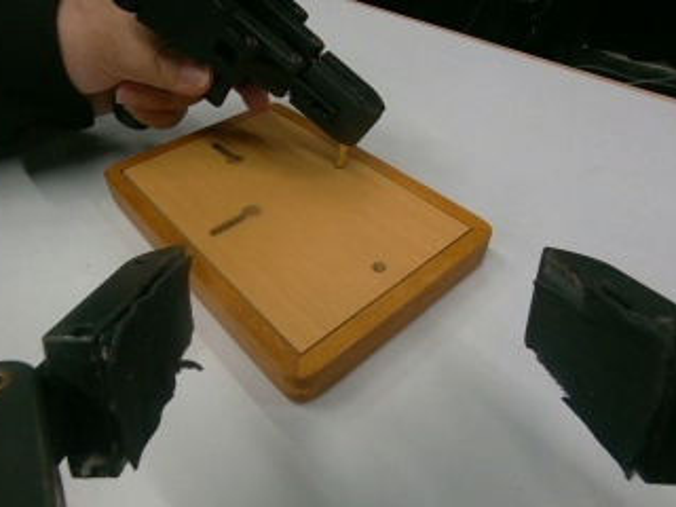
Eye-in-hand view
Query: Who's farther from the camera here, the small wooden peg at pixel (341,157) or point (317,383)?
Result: The small wooden peg at pixel (341,157)
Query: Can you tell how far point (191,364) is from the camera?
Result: 179mm
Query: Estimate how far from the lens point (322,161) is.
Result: 252mm
